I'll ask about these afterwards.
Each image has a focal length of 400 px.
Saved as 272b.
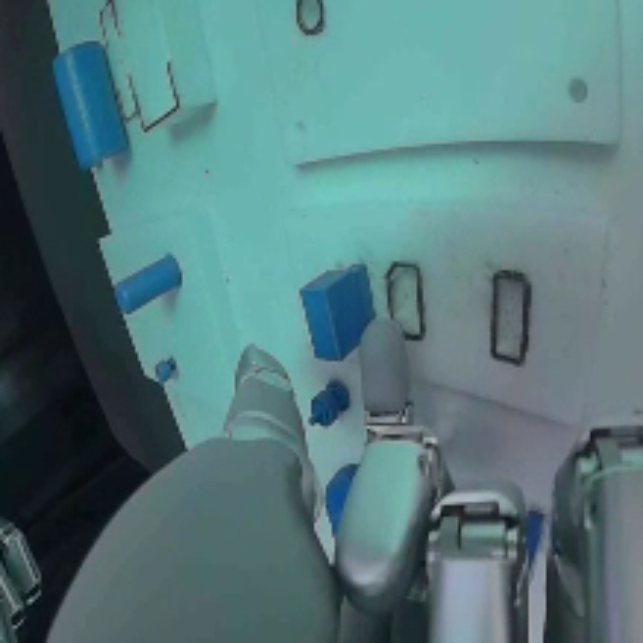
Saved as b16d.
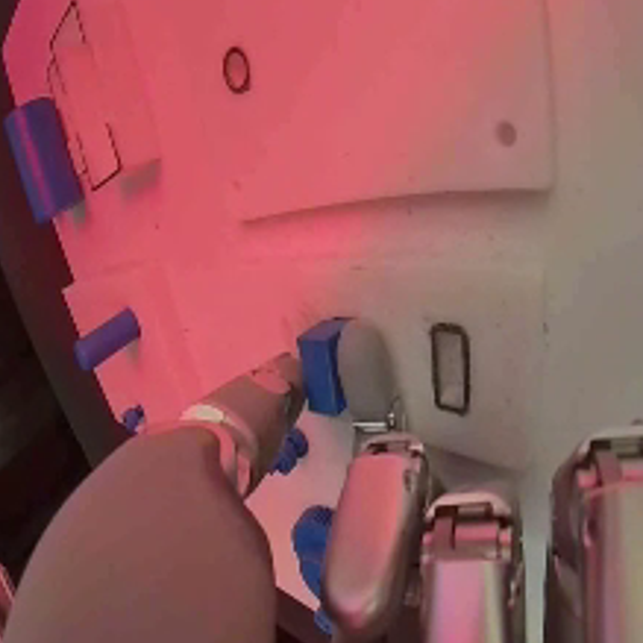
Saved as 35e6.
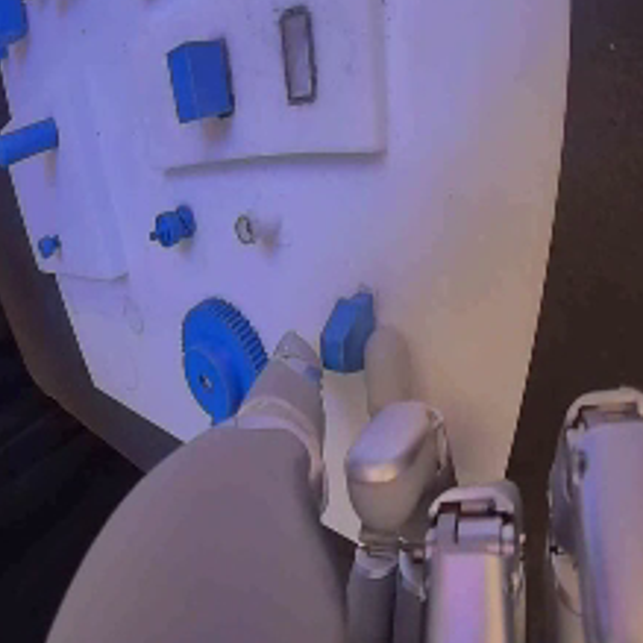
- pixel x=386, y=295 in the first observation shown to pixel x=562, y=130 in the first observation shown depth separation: 56mm.
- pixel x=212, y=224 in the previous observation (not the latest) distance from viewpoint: 169mm.
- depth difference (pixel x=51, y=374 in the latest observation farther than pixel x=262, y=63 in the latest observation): 335mm.
